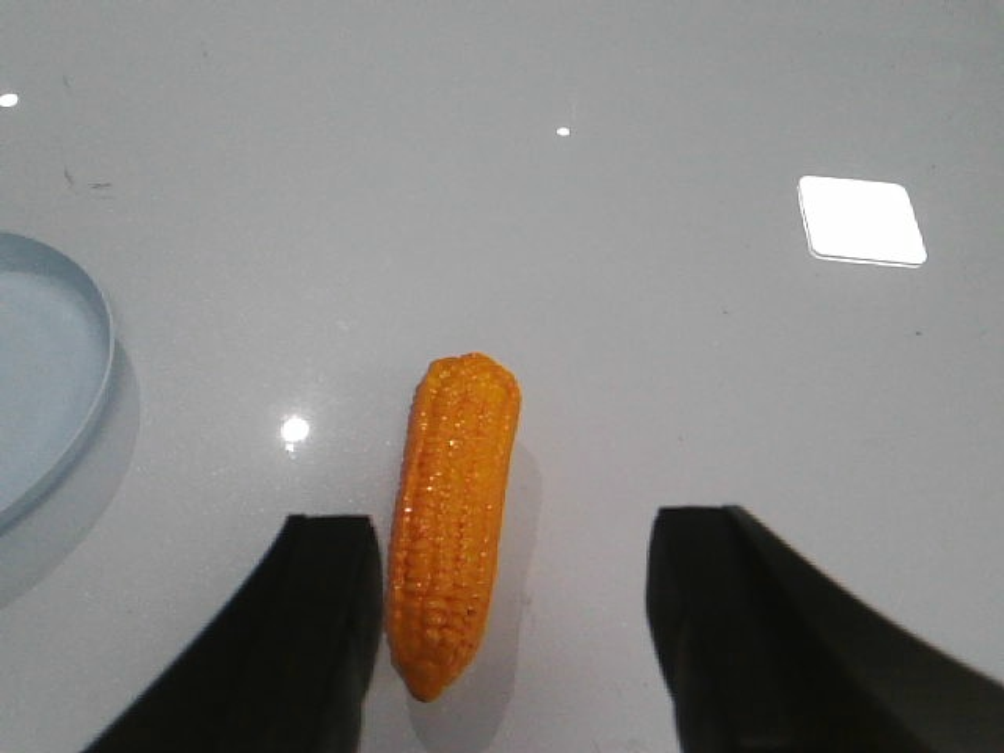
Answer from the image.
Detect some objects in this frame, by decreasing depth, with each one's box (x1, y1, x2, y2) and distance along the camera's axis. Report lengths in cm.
- white square: [798, 176, 927, 268]; 44.2 cm
- light blue plate: [0, 232, 115, 529]; 36.5 cm
- orange corn cob: [386, 353, 521, 701]; 30.5 cm

